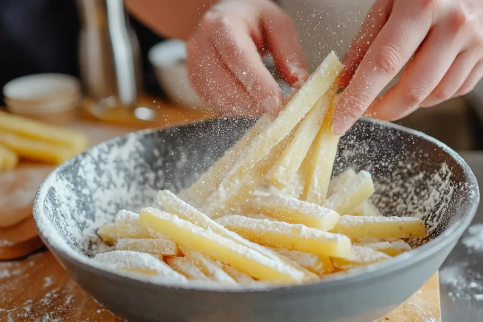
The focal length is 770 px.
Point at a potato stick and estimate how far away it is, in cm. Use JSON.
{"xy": [219, 248], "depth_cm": 39.2}
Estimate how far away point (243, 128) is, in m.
0.490
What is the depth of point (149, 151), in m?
0.561
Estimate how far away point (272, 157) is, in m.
0.479
